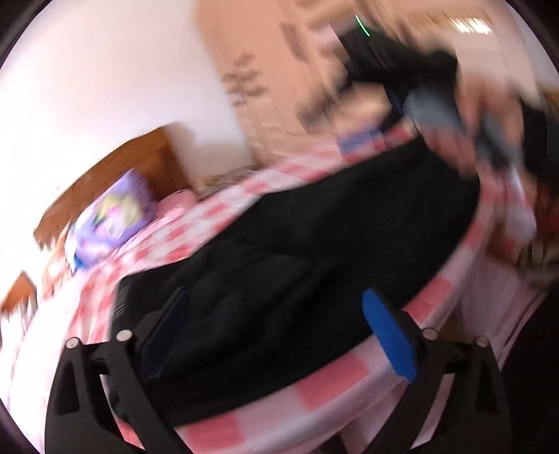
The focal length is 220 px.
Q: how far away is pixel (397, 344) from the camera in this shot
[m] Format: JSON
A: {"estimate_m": 0.066}
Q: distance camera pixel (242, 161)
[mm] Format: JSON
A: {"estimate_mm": 1847}
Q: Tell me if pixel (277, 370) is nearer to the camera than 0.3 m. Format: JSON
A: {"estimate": true}
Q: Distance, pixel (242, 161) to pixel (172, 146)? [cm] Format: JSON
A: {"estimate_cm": 64.9}
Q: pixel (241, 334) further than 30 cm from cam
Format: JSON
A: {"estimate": false}
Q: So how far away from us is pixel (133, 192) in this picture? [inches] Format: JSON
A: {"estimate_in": 40.1}
